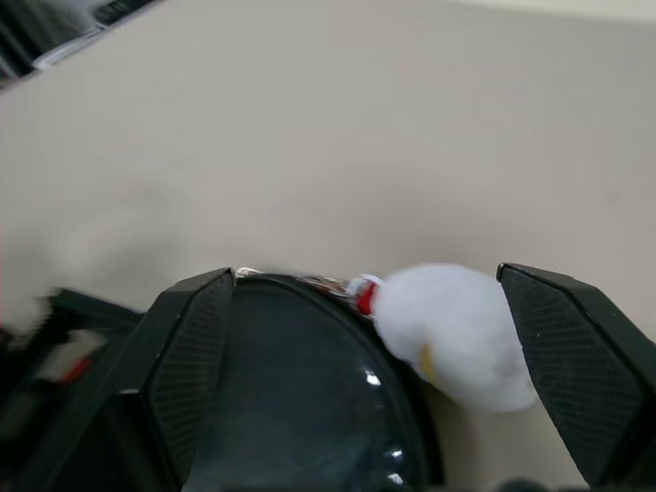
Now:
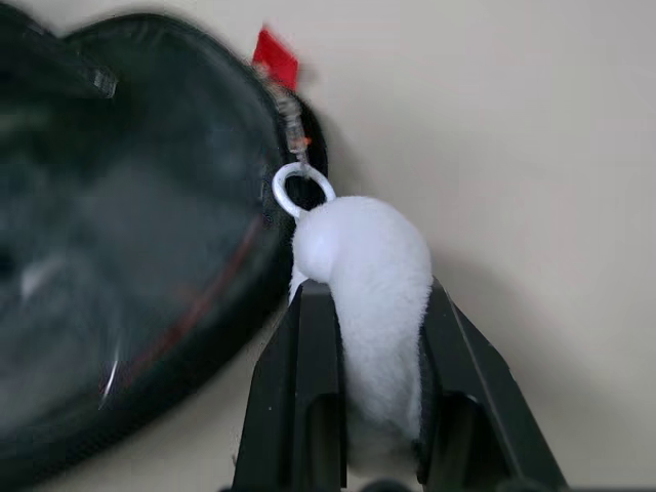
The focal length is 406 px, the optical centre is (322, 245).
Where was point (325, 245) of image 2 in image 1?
moved
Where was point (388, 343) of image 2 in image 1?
moved
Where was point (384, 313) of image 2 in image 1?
moved
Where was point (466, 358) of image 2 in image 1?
on the gripper
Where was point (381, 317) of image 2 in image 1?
moved
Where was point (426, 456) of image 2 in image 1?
on the gripper
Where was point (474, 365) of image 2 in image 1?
on the gripper
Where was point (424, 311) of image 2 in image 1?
on the gripper
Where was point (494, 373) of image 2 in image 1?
on the gripper
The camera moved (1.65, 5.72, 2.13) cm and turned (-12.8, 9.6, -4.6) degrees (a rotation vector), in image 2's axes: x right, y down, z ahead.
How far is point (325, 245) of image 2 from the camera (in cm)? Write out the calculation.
In image 1: it moved, so can't triangulate
Depth ≈ 8.2 cm
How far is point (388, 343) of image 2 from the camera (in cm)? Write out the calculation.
In image 1: it moved, so can't triangulate
Depth ≈ 6.5 cm
